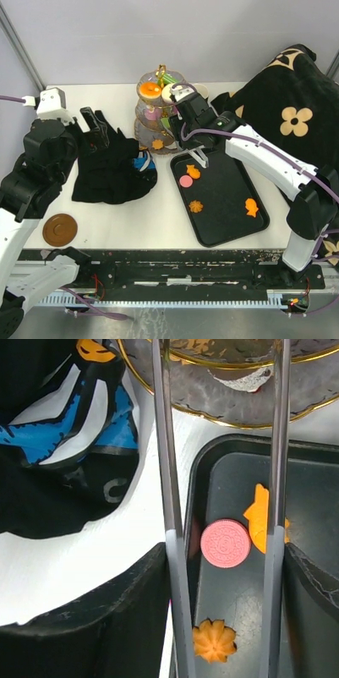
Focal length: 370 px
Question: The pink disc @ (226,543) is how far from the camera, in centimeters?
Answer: That's 32.7 cm.

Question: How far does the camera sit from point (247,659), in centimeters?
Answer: I'd say 34.3 cm.

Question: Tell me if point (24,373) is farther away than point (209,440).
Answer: No

